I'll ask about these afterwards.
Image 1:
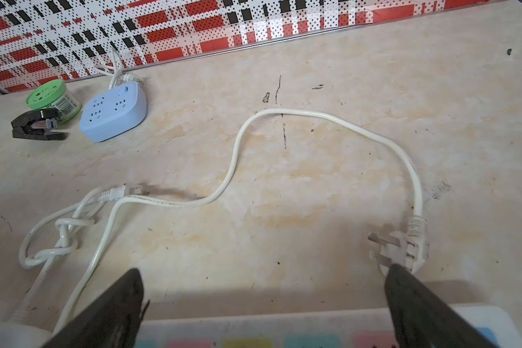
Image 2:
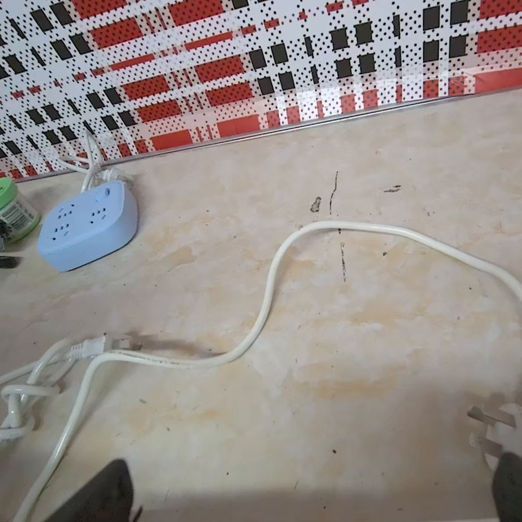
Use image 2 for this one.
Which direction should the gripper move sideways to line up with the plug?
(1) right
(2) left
(1)
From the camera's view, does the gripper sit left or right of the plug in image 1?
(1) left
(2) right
(1)
